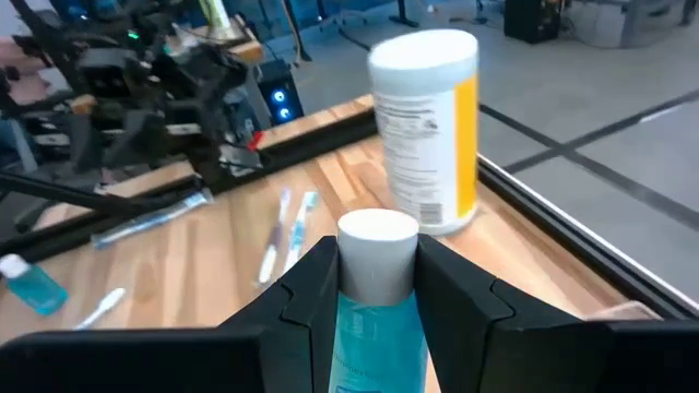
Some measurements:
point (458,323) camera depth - 3.0 in
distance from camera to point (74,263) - 21.7 in
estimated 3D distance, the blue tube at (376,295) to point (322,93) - 127.1 in
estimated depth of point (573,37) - 116.7 in
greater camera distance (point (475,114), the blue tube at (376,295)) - Point (475,114)
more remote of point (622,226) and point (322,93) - Point (322,93)
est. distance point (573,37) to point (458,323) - 145.7 in
